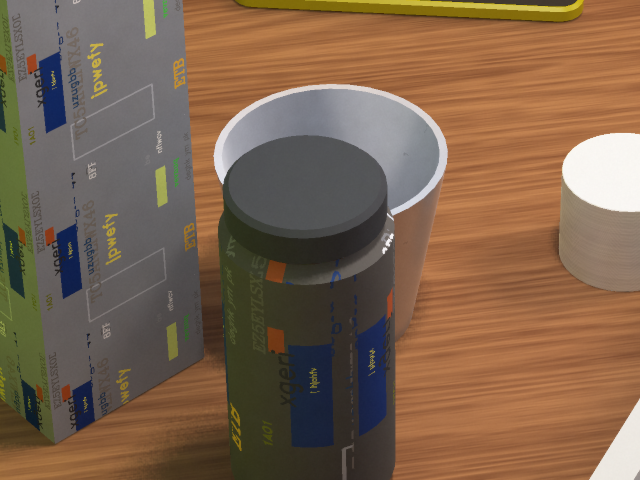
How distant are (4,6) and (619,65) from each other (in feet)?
1.249

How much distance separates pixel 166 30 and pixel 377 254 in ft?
0.363

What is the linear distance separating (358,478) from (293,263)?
0.340 ft

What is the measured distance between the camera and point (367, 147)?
110.3 cm

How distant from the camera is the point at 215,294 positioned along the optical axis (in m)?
1.120

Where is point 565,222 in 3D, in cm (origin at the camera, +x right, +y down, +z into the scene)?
(9.6, -0.7, 111.5)

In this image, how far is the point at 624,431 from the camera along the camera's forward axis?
3.103 ft

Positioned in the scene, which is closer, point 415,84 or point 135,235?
point 135,235

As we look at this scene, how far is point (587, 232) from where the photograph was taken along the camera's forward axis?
1.104 m

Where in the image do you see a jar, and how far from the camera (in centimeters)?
[308,312], 95.4 centimeters

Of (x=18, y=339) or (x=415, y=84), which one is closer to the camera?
(x=18, y=339)

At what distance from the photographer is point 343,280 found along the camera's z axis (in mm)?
949

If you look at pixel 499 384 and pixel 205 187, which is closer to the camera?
pixel 499 384

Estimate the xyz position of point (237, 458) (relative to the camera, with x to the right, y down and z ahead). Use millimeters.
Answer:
(-30, 78, 1019)

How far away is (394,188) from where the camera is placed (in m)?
1.103

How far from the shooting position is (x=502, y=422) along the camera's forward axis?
1060mm

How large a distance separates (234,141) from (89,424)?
120mm

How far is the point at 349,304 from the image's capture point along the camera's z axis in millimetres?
956
